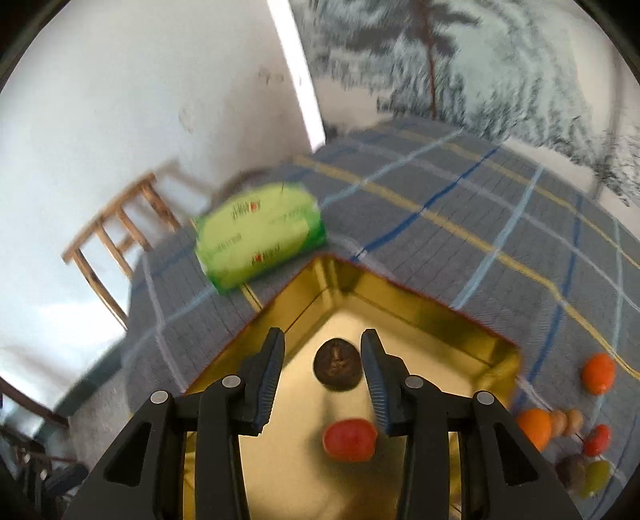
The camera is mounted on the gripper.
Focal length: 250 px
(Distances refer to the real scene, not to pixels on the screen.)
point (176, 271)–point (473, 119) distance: 72.9 cm
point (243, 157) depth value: 86.1 cm
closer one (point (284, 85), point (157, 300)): point (157, 300)
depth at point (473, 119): 45.4 cm
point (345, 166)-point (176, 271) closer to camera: point (176, 271)
